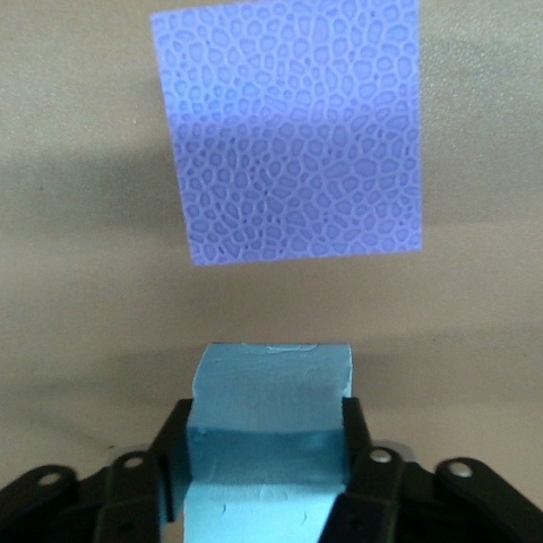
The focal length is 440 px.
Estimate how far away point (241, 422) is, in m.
0.136
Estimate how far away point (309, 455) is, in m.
0.130
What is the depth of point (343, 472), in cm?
12.8
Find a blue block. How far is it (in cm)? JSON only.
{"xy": [267, 447], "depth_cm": 13.1}
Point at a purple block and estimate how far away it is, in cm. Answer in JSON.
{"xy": [292, 96], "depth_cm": 15.0}
